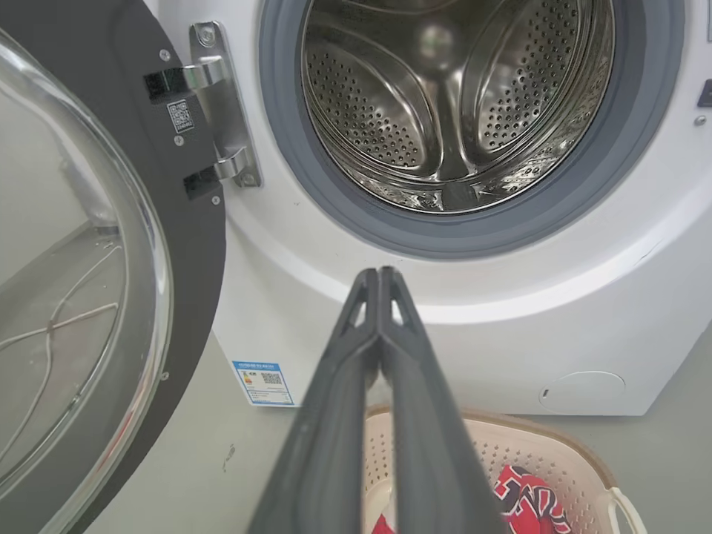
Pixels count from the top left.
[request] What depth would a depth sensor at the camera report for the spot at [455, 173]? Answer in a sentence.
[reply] Seen from the camera, the spot at [455, 173] lies at a depth of 0.745 metres.
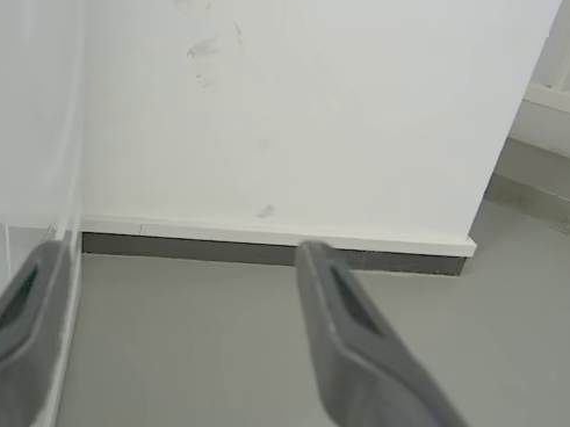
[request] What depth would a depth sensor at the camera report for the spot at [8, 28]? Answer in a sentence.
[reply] Seen from the camera, the spot at [8, 28] lies at a depth of 0.308 metres.
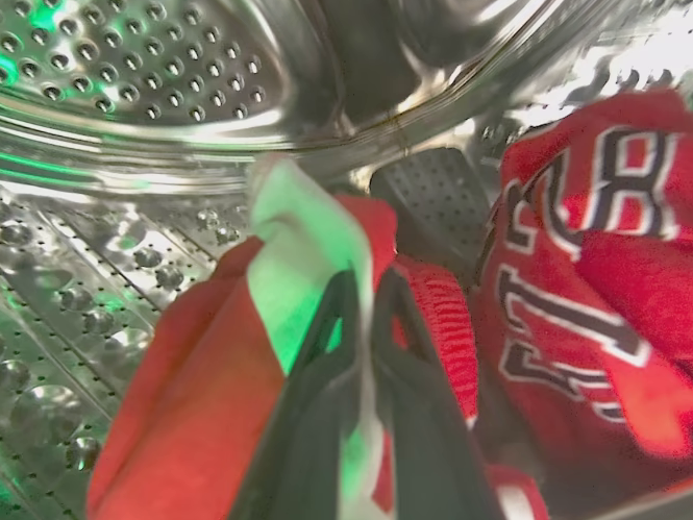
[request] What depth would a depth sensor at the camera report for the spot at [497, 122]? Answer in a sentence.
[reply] Seen from the camera, the spot at [497, 122] lies at a depth of 0.358 metres.
